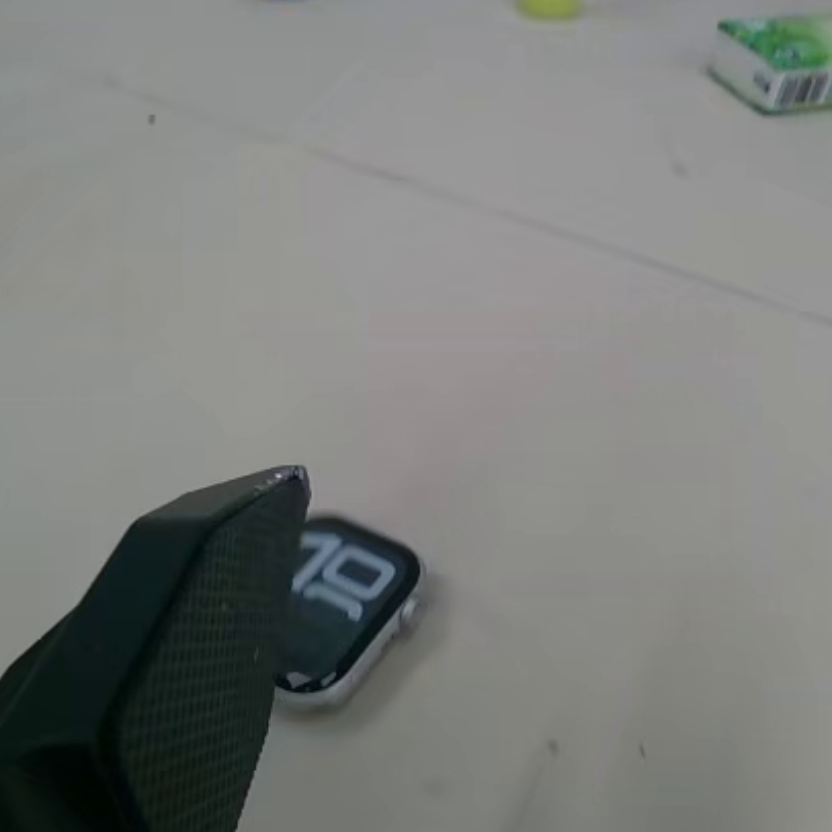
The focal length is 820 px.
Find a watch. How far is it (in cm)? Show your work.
Location: (357, 585)
Edges: (335, 706), (368, 531)
Span in pixels = sqrt((368 - 335)**2 + (706 - 531)**2) = 178 px
True span ~ 3.7 cm
Distance = focal length * true span / span in pixels = 820 * 3.7 / 178 = 17.0 cm
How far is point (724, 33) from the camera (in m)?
0.410
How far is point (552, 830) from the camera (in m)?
0.148
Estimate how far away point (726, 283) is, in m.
0.286
